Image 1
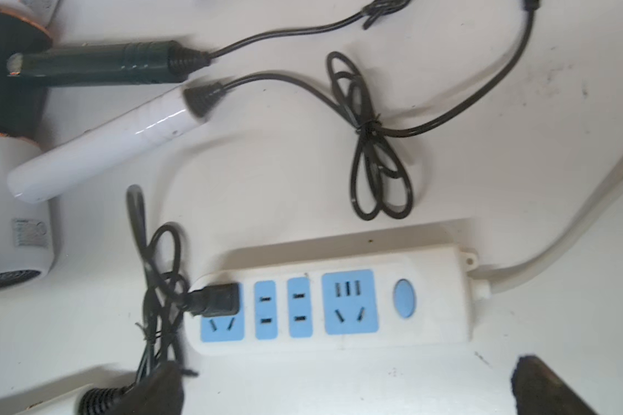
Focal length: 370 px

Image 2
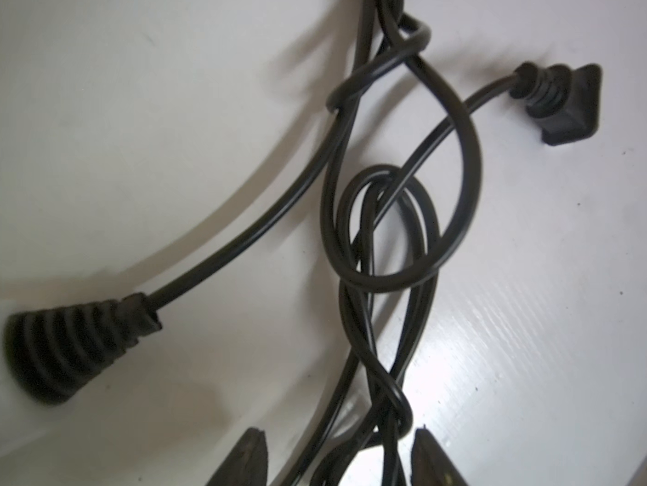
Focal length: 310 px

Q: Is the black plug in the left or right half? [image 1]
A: Left
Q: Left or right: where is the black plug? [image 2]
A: Right
